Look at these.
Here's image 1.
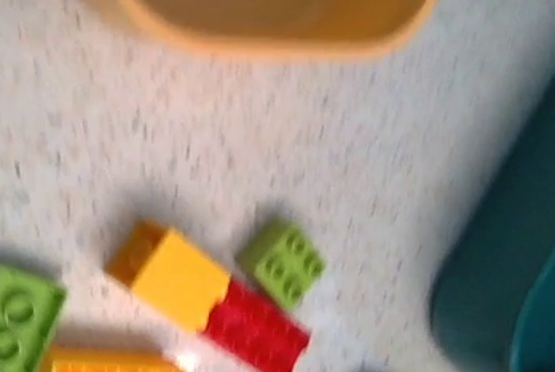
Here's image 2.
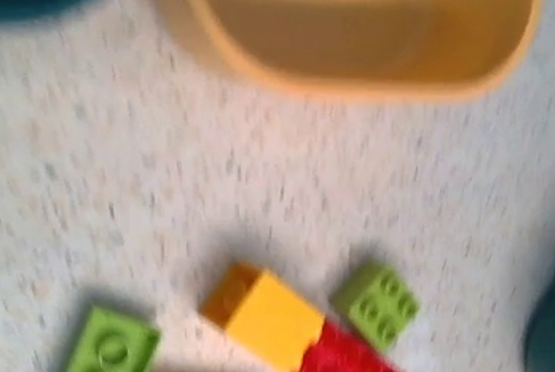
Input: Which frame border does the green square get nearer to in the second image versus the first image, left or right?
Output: right
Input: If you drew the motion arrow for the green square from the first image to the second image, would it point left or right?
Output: right
